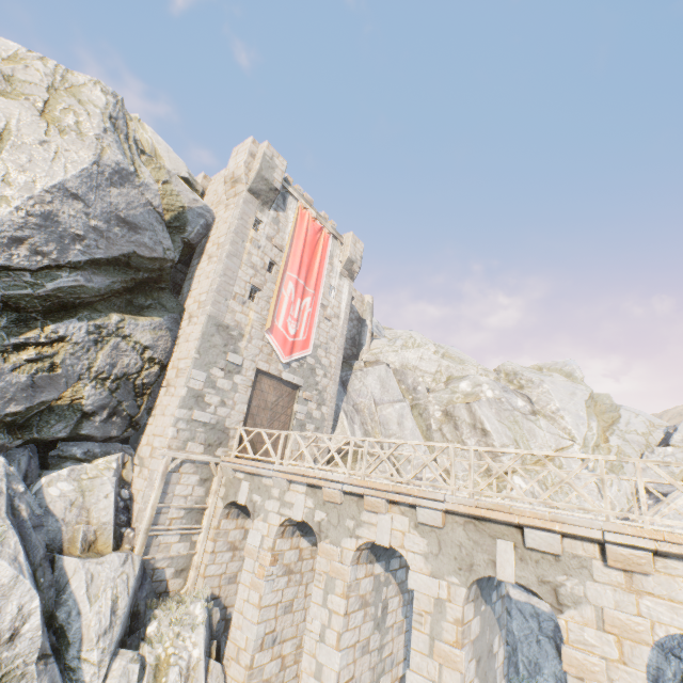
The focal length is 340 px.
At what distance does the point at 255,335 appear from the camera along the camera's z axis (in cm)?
1570

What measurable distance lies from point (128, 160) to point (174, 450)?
10.8 metres

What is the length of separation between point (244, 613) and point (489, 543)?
800 cm

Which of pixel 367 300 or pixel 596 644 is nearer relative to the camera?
pixel 596 644

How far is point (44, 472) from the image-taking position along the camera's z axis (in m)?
10.4

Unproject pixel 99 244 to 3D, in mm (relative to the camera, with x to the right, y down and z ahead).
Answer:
(-7968, -3184, 11258)

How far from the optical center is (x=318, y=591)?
9.44 metres

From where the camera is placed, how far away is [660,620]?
226 inches

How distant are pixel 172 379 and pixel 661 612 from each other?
1472 centimetres

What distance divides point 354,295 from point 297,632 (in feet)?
71.1

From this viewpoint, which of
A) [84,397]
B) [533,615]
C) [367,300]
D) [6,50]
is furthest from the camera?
[367,300]

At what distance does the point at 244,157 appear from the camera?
16.3 m

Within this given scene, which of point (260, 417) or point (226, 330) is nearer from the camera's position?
point (226, 330)

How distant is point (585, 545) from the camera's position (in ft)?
21.7

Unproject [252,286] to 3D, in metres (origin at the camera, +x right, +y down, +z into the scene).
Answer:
(-4.14, -2.55, 15.88)

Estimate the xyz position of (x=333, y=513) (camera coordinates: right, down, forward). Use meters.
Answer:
(-0.24, 5.07, 10.04)

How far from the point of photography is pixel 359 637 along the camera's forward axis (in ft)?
30.3

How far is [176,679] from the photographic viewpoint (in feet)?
30.4

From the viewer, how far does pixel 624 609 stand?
602 centimetres

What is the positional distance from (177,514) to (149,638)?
333cm

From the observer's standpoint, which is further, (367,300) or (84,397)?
(367,300)

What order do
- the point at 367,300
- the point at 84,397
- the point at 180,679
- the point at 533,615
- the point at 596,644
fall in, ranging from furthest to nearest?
the point at 367,300 > the point at 533,615 > the point at 84,397 > the point at 180,679 > the point at 596,644

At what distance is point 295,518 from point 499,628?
253 inches
